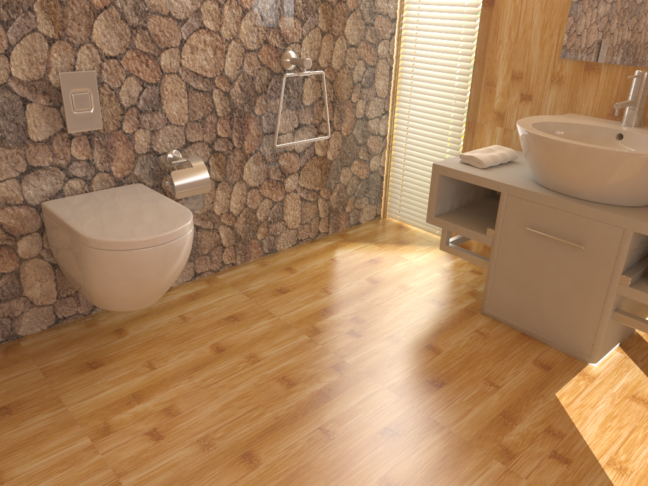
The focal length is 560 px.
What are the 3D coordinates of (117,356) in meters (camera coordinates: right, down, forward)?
(-0.73, 0.40, 1.99)

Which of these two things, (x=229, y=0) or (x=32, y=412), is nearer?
(x=32, y=412)

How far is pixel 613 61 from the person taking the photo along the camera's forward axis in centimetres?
218

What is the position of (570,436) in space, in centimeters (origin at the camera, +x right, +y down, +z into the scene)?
(75, 59, 170)

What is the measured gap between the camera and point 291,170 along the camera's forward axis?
2670 mm

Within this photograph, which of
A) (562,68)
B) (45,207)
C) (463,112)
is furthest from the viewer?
(463,112)

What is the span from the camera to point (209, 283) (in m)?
2.50

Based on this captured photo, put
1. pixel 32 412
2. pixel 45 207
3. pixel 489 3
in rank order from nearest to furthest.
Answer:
pixel 32 412
pixel 45 207
pixel 489 3

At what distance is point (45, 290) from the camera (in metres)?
2.04

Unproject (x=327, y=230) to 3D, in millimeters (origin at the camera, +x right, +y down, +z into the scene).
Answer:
(18, -69, 2981)

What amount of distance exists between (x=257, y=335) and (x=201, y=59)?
1.08 meters

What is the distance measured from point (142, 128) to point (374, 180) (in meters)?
1.40

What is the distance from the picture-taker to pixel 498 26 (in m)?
2.49

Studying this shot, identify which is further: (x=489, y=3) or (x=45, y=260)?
(x=489, y=3)

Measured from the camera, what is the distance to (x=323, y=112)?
269 cm

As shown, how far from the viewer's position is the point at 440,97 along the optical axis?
110 inches

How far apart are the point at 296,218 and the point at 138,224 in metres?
1.12

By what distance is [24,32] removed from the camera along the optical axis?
5.70 ft

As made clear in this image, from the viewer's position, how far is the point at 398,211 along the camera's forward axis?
3223mm

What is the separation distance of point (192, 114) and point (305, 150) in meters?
0.64

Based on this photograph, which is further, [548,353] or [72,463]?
[548,353]

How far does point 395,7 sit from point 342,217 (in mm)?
1088

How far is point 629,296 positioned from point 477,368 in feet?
1.83
